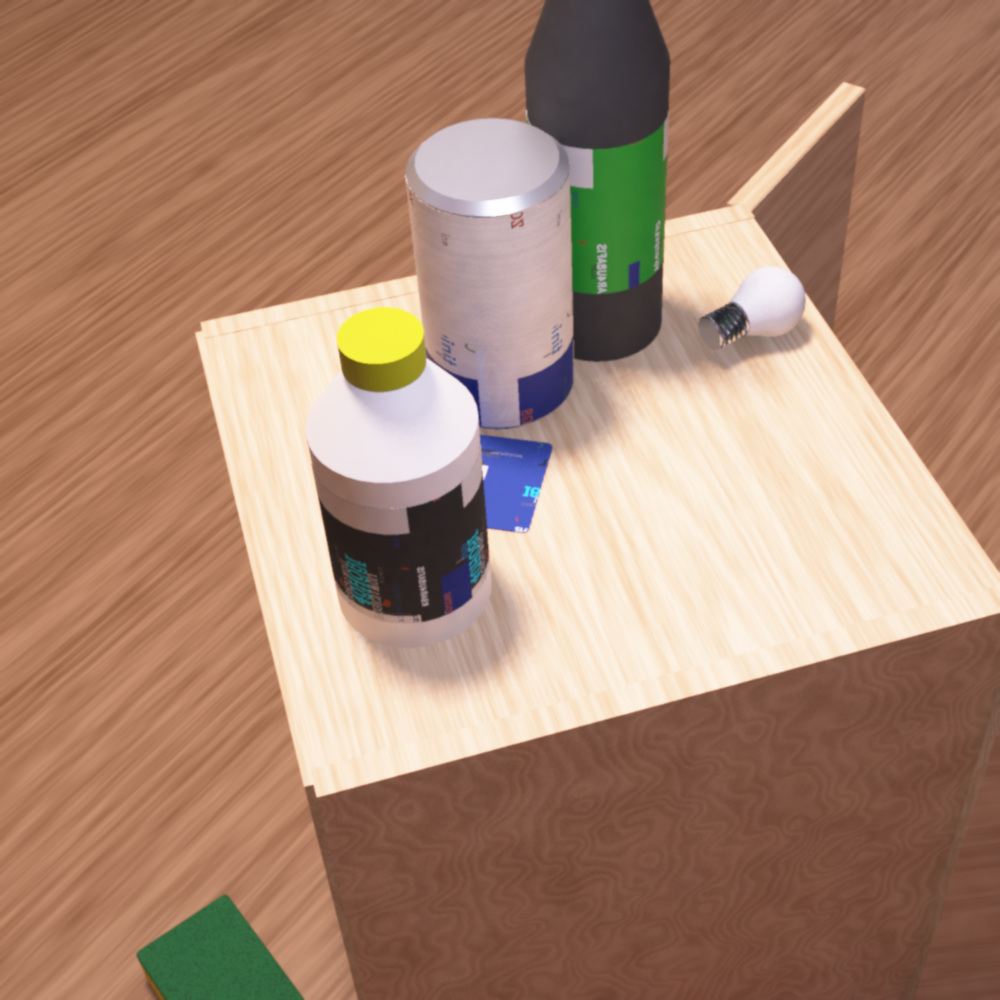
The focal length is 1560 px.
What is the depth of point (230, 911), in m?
1.055
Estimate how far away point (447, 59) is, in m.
1.870
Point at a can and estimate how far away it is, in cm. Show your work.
Pixel: (496, 265)
Edges: (486, 119), (494, 428)
Apparent size = √((494 − 486)² + (428 − 119)²) = 309 px
Real size ≈ 13.2 cm
Distance = focal length × real size / apparent size = 1560 × 13.2 / 309 = 66.6 cm
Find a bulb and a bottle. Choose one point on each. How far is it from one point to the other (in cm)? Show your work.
Bulb: at (756, 308), depth ≈ 70.2 cm
Bottle: at (400, 486), depth ≈ 54.3 cm
Offset in the image plane ≈ 17.1 cm
Depth offset = 70.2 − 54.3 = 15.9 cm
Distance = √(offset in the image plane² + depth offset²) = √(17.1² + 15.9²) = 23.3 cm
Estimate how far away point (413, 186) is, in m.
0.617
